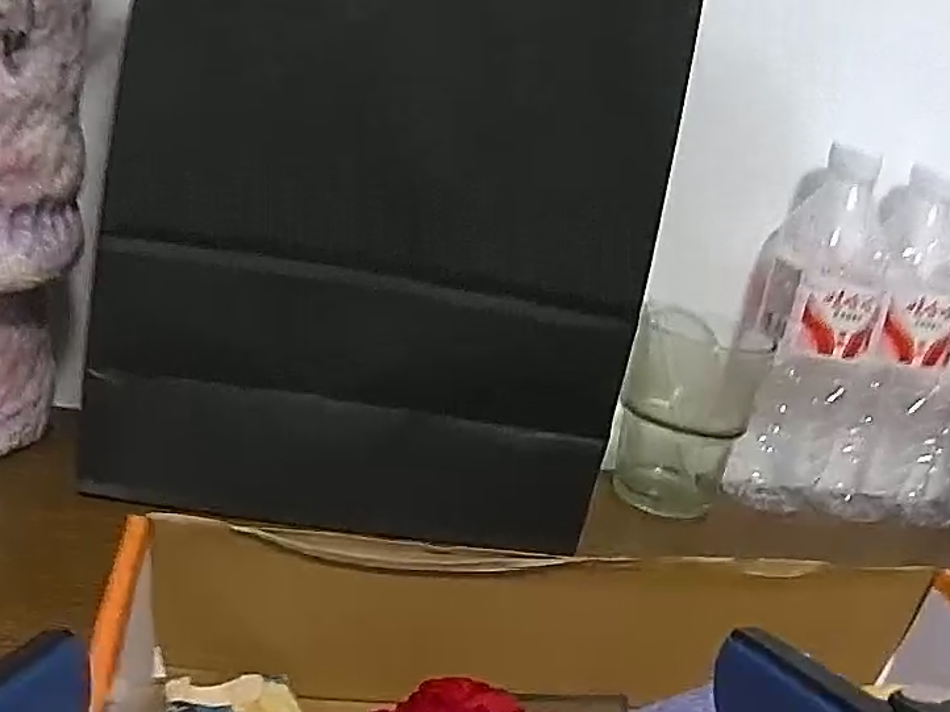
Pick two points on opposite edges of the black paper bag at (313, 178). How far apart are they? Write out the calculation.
Actual span ≈ 25.1 cm
Opposite edges: (112, 142), (654, 239)
Span in pixels = √((654 - 112)² + (239 - 142)²) = 551 px
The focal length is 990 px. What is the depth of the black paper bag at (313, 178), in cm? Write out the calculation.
Depth = focal length × actual span / span in pixels = 990 × 25.1 / 551 = 45.1 cm
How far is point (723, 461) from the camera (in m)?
0.553
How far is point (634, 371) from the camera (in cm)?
55.3
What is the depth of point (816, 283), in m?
0.527
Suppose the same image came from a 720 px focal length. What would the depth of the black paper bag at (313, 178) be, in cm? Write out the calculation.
Depth = focal length × actual span / span in pixels = 720 × 25.1 / 551 = 32.8 cm
